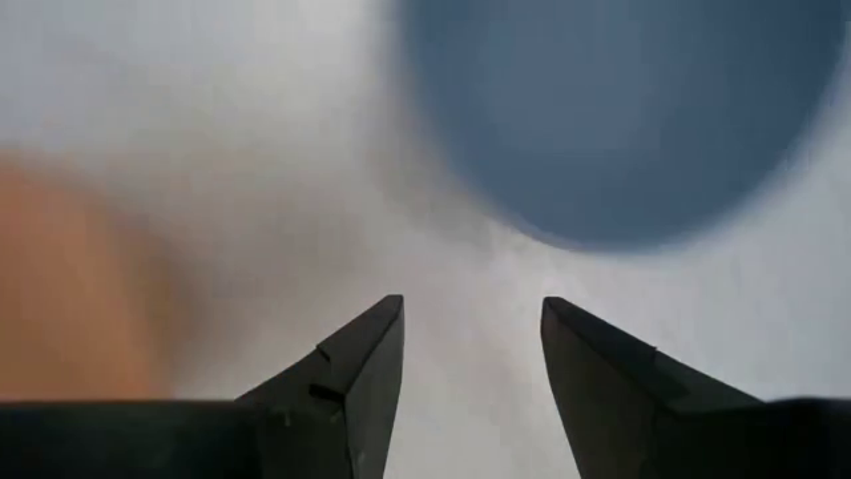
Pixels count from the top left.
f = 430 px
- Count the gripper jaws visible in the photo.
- two
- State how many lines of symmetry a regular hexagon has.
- six
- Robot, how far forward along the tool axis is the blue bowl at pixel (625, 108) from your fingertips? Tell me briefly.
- 8.9 cm.
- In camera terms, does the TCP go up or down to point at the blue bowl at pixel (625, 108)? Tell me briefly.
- Should be up.
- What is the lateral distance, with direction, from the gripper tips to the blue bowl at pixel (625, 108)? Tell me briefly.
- Estimate: 7.0 cm to the right.
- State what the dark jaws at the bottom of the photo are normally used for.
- gripping objects
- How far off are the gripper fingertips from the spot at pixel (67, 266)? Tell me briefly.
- Looks like 17.5 cm.
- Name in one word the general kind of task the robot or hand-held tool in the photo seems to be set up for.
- grasping
